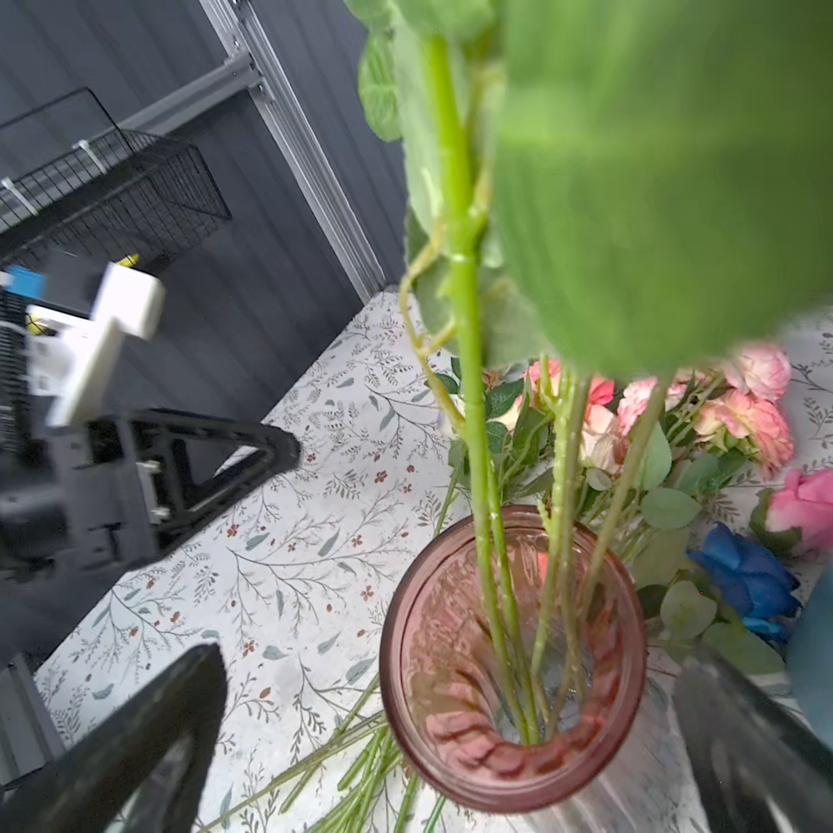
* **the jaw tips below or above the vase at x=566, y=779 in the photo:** above
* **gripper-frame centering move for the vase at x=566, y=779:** right by 3.3 cm, down by 6.9 cm
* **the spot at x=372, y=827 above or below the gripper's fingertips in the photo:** below
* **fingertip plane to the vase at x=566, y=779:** 1.7 cm
